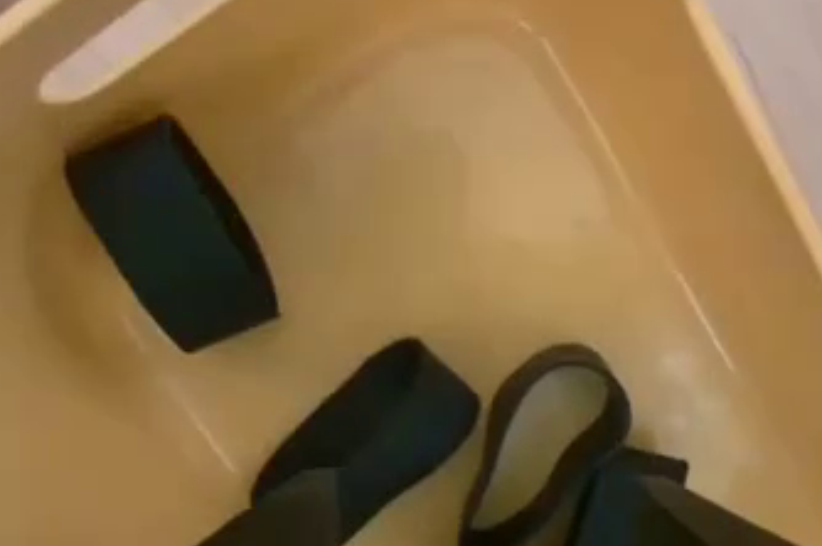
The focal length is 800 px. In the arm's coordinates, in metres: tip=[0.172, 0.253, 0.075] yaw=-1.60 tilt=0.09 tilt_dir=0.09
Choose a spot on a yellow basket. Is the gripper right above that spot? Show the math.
Yellow basket: pixel (466, 111)
Going straight down, the gripper lands at: (468, 352)
Error right in the image ≈ -0.002 m
Error up in the image ≈ 0.054 m
Image right, in the arm's axes = (cos(yaw), sin(yaw)) = (cos(-1.60), sin(-1.60)) = (-0.029, -1.000)
Image up, in the arm's axes = (-sin(yaw), cos(yaw)) = (1.000, -0.029)
Move = error right × image right + error up × image up = -0.002 × (-0.029, -1.000) + 0.054 × (1.000, -0.029) = (0.054, 0.000) m
Target = tip + move = (0.172, 0.253) + (0.054, 0.000) = (0.226, 0.253) m
Distance to move = √(0.054² + 0.000²) = 0.054 m
Lined up (within 0.02 m)? 0.054 ≥ 0.02, so no
